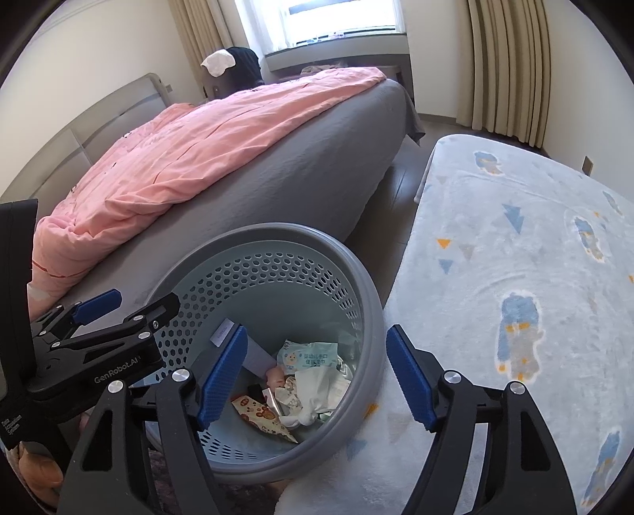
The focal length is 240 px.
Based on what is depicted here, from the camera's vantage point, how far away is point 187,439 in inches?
1.79

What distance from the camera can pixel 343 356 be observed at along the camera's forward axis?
388mm

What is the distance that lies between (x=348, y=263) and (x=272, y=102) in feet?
1.686

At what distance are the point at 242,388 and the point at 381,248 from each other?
0.677 meters

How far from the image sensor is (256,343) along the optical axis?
1.182 feet

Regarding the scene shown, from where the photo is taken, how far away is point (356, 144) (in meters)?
0.548

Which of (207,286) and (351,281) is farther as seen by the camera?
(207,286)

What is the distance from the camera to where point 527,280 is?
173 mm

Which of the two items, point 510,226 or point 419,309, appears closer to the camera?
point 419,309

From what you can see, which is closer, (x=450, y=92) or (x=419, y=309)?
(x=419, y=309)

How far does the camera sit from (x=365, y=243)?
2.950 ft

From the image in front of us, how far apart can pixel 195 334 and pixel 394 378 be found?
26.5 cm

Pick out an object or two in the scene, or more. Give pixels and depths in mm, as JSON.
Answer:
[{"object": "pale blue patterned blanket", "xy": [515, 246], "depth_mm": 200}]

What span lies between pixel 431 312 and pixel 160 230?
0.365m

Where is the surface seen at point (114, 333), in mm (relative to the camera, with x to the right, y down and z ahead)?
(-118, 39, 100)

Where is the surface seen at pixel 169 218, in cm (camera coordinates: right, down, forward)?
(-23.0, -7.3, 32.1)

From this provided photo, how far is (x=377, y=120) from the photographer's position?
623 millimetres

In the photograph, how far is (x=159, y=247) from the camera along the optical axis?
11.44 inches
